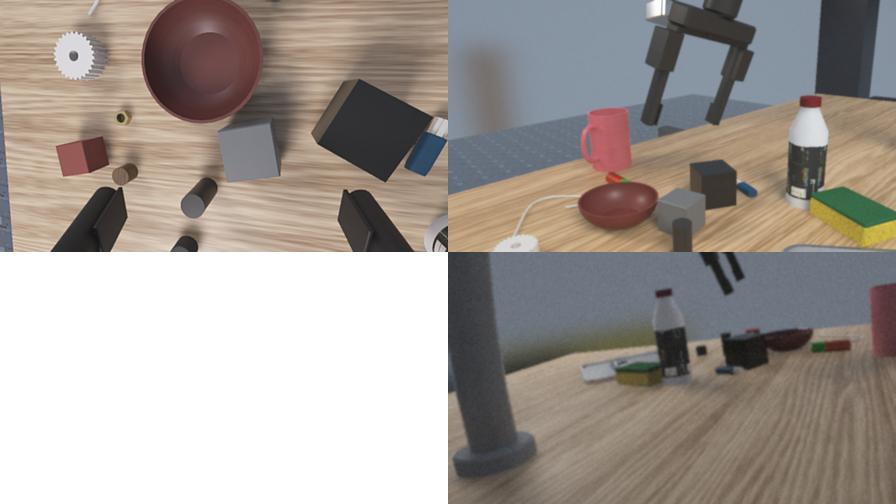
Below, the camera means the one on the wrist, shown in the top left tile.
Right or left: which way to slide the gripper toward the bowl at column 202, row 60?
left
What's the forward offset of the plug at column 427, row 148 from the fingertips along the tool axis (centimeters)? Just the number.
10.4
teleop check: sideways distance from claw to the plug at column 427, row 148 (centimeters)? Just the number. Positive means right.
16.9
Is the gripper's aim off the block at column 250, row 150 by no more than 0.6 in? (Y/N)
N.
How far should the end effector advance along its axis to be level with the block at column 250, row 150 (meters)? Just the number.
0.099
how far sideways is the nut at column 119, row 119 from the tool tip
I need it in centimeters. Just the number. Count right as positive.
-12.7
